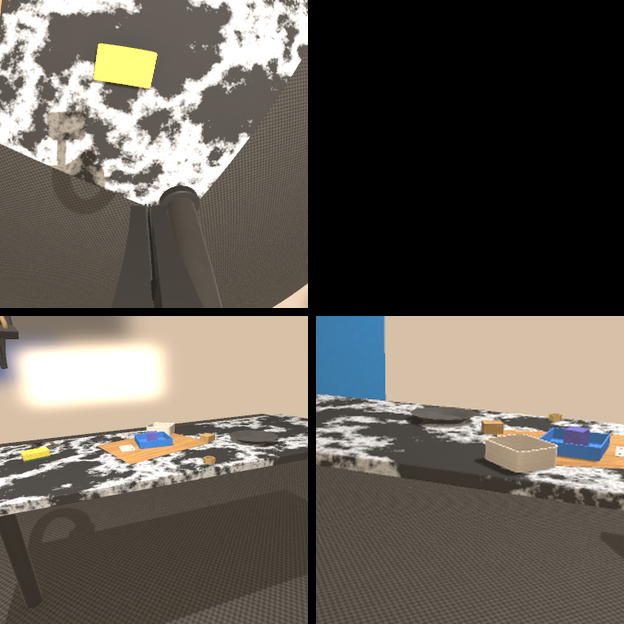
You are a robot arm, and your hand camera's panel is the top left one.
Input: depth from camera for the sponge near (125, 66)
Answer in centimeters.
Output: 33 centimeters
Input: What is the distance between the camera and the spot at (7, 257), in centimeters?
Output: 193 centimeters
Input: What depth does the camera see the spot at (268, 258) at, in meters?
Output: 2.23 meters
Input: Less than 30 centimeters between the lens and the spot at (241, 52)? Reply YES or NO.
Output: NO
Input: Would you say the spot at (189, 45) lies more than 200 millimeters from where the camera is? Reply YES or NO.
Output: YES
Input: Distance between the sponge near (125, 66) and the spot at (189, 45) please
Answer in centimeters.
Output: 11 centimeters
